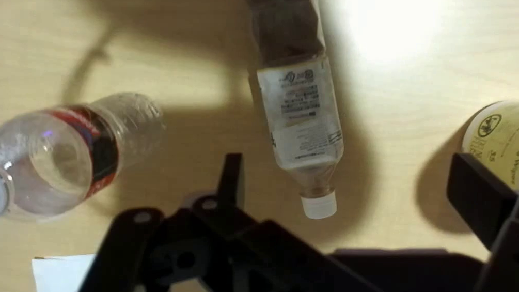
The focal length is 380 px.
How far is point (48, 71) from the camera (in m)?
0.390
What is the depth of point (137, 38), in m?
0.377
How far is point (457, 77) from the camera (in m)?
0.362
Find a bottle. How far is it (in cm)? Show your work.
Location: (51, 156)
Edges: (42, 110), (63, 212)
Apparent size = √((63 − 42)² + (212 − 110)²) = 104 px
Real size ≈ 6.6 cm
Distance = focal length × real size / apparent size = 380 × 6.6 / 104 = 24.1 cm
